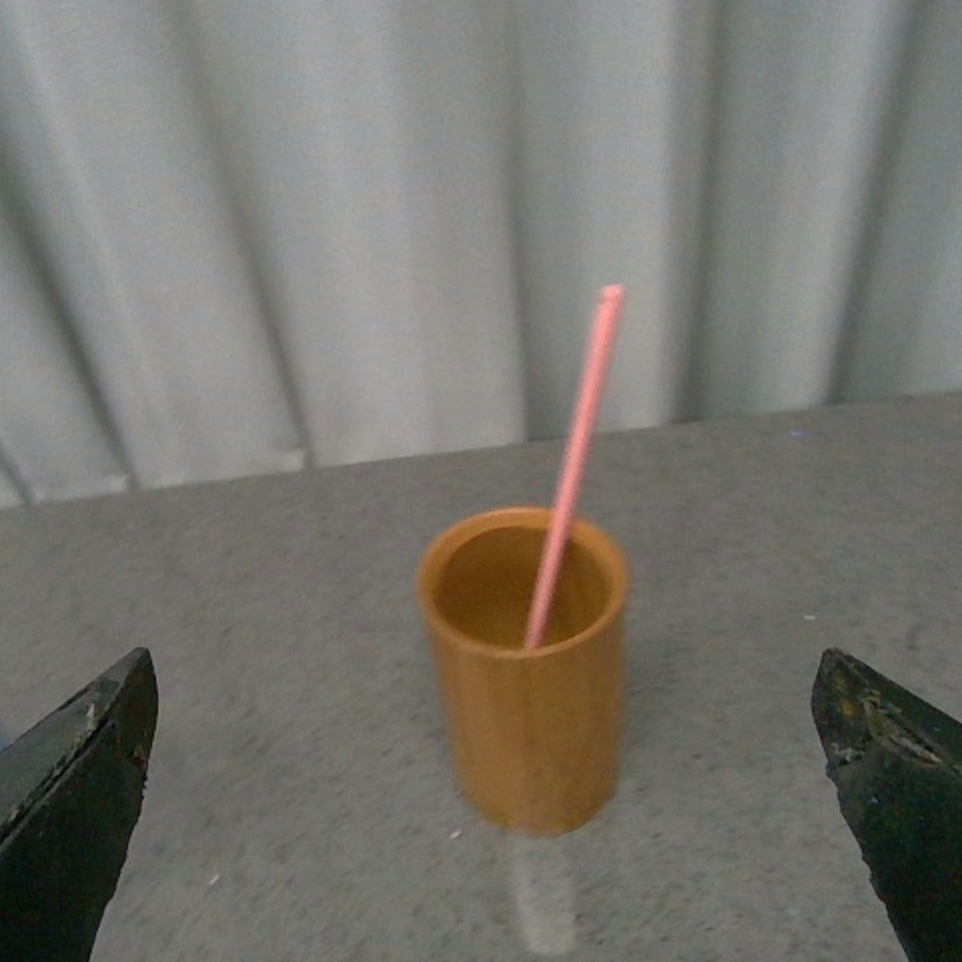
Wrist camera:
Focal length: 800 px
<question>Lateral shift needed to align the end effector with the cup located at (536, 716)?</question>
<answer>Right: 4.1 centimetres.</answer>
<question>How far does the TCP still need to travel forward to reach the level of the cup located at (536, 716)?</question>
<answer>14.2 centimetres.</answer>
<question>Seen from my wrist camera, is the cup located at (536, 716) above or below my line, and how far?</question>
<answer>Down: 15.5 centimetres.</answer>
